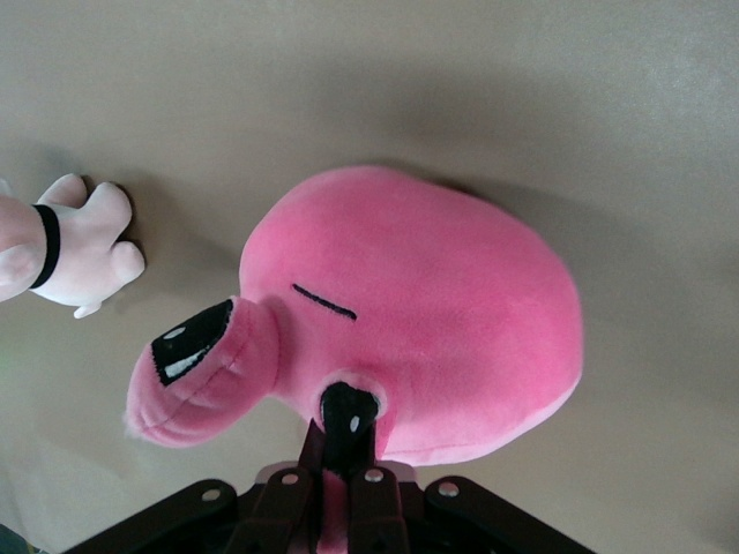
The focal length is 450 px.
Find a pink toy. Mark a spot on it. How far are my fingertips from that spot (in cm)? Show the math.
Where the fingertips would meet: pixel (342, 441), depth ≈ 16.4 cm
Pink toy: pixel (60, 251), depth ≈ 36.7 cm
Ahead = object depth − fingertip depth = 36.7 − 16.4 = 20.3 cm
Right of the fingertips ≈ -24.7 cm
Down from the fingertips ≈ -8.3 cm
Total distance = √(ahead² + right² + down²) = √(20.3² + (-24.7)² + (-8.3)²) = 33.0 cm
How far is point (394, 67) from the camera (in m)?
0.29
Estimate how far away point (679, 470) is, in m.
0.32
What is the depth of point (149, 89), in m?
0.37
